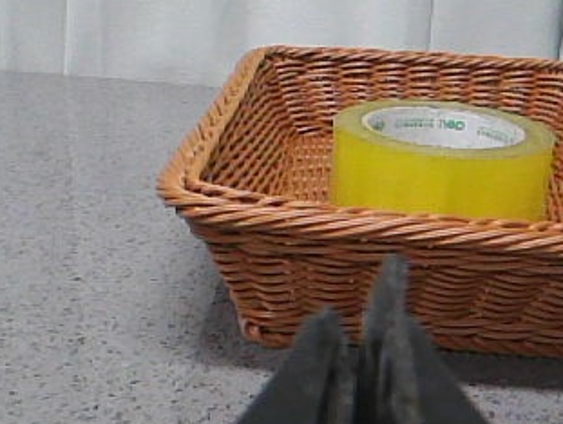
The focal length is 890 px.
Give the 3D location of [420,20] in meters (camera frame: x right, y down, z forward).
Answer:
(0.120, -0.165, 0.753)

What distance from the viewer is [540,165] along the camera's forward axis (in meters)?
0.406

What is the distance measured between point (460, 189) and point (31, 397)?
19.3 cm

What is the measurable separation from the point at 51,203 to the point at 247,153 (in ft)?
0.379

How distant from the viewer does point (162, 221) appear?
1.568 ft

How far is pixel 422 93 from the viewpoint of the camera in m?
0.607

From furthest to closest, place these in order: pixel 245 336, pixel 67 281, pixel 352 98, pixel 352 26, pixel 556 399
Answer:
1. pixel 352 26
2. pixel 352 98
3. pixel 67 281
4. pixel 245 336
5. pixel 556 399

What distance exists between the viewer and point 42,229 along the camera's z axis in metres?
0.460

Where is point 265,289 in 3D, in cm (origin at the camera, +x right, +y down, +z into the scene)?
(-0.6, 2.8, 33.1)

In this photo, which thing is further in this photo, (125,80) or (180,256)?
(125,80)

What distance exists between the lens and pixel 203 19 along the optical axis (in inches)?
30.61

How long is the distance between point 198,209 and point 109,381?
72 mm

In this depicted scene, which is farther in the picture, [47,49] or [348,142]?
[47,49]

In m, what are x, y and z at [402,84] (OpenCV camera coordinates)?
(0.084, -0.088, 0.607)

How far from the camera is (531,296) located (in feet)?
1.038

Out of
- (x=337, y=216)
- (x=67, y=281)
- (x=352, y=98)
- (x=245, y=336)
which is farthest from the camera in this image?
(x=352, y=98)

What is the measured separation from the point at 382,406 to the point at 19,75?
754 millimetres

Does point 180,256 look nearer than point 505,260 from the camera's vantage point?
No

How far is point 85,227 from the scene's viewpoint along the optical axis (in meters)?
0.465

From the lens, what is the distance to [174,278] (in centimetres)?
41.0

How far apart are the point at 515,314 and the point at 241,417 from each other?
0.253m

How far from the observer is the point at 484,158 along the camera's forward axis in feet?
1.270

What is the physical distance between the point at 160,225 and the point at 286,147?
0.124 metres
